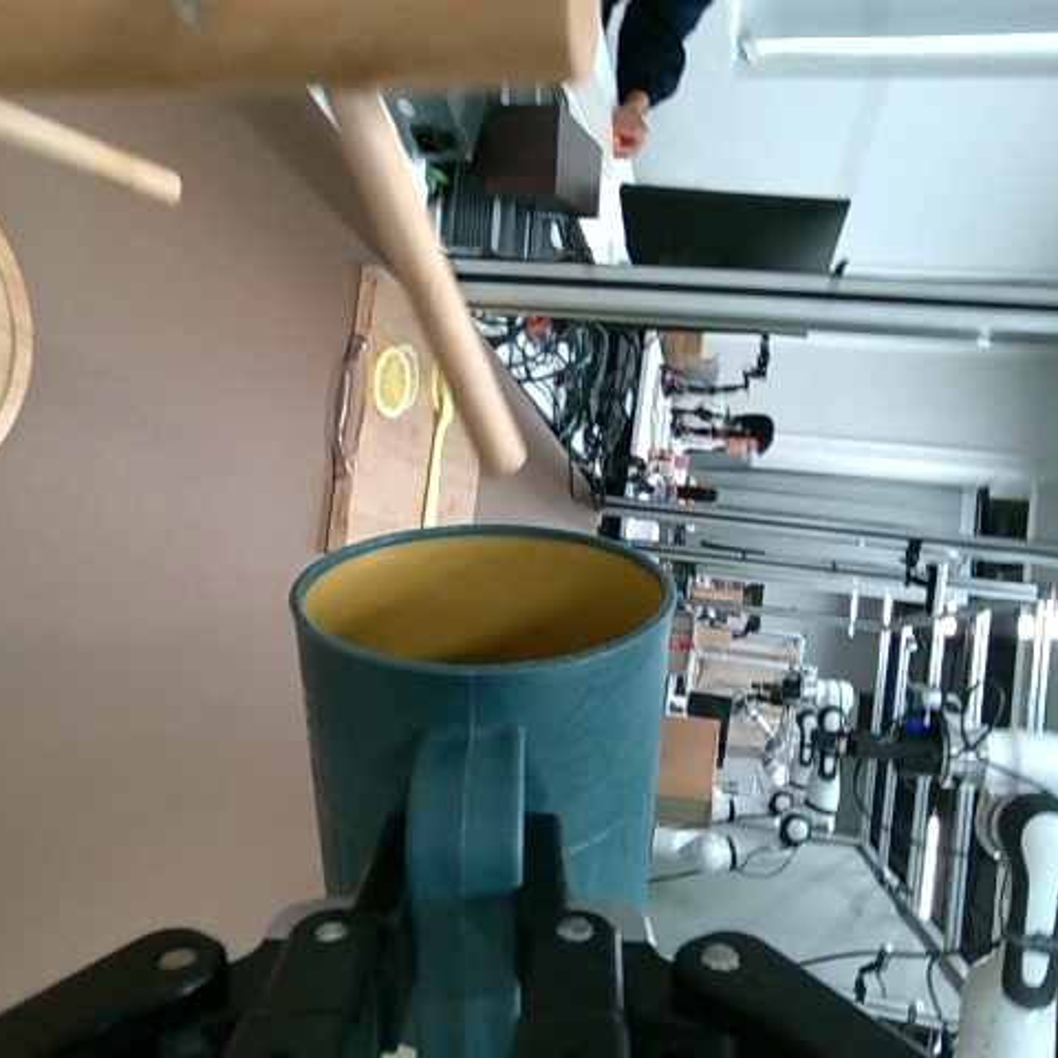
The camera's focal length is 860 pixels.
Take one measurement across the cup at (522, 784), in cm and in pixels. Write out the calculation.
Real size: about 6.3 cm
Edge pixels: (318, 809), (655, 769)
Size in pixels = sqrt((655 - 318)^2 + (809 - 769)^2) = 339 px
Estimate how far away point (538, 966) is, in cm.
10.7
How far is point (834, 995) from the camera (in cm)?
10.3
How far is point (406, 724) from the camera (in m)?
0.139
